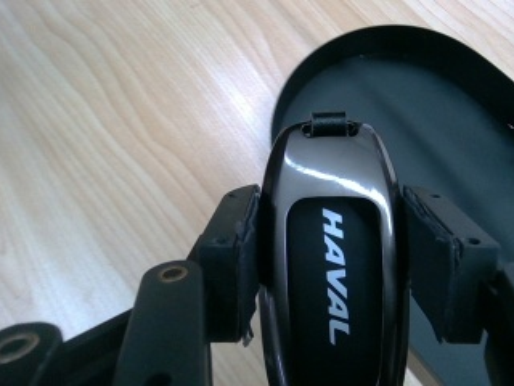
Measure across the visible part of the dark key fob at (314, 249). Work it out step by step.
True size ≈ 3.4 cm
Endpoints: (262, 249), (397, 249)
Apparent size = 397 - 262 = 135 px
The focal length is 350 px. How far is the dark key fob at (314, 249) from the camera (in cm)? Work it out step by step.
Distance = focal length · true size / apparent size = 350 · 3.4 / 135 = 8.8 cm
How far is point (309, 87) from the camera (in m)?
0.249
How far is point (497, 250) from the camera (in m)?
0.067
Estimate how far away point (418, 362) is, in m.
0.204
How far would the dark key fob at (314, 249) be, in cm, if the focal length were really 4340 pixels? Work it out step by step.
Distance = focal length · true size / apparent size = 4340 · 3.4 / 135 = 109.3 cm
